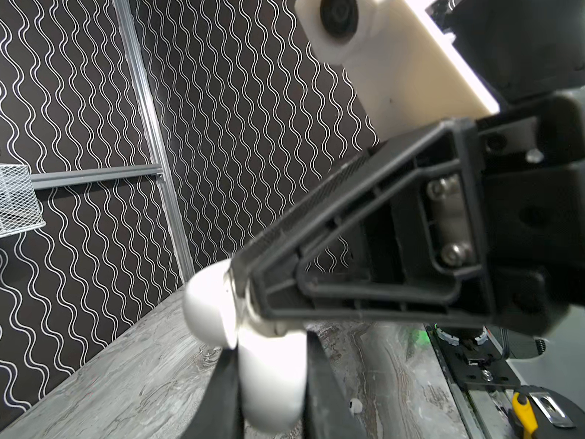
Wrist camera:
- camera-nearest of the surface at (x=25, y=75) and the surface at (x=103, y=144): The surface at (x=25, y=75).
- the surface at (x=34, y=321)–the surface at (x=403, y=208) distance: 738 mm.
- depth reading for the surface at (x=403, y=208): 94 mm.
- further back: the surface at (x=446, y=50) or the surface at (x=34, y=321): The surface at (x=34, y=321).
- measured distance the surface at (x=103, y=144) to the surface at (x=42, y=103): 154 mm.
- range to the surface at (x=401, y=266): 102 mm.
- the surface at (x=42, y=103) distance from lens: 539 mm.
